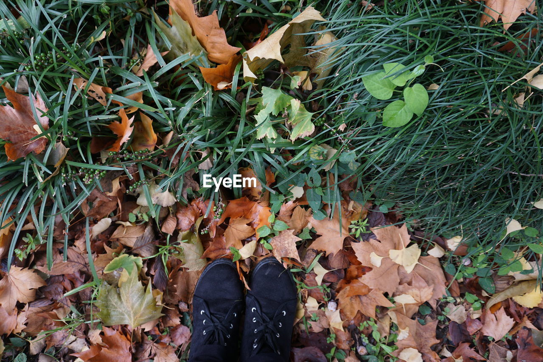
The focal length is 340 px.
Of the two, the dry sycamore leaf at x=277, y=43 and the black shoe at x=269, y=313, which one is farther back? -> the black shoe
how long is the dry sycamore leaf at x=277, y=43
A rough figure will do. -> 151 mm, roughly.
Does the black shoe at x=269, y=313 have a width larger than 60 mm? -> Yes.
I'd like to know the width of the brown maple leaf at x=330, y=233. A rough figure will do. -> It measures about 87 mm.
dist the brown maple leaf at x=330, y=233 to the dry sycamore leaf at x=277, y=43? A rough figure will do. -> Close to 352 mm.
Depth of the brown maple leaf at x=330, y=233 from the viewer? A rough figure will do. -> 653 mm or so.
